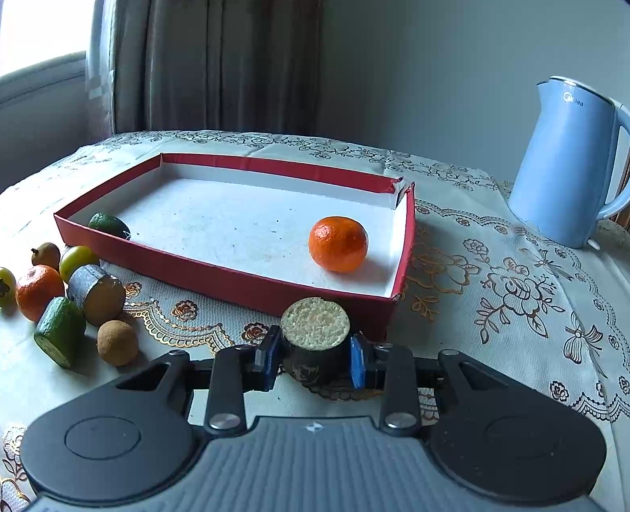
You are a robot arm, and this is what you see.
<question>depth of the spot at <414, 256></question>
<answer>approx. 255 mm</answer>
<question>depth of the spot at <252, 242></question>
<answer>approx. 249 mm</answer>
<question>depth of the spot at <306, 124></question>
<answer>approx. 1273 mm</answer>
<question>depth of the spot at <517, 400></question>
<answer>approx. 54 mm</answer>
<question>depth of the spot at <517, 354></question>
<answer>approx. 168 mm</answer>
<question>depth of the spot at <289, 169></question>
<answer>approx. 327 mm</answer>
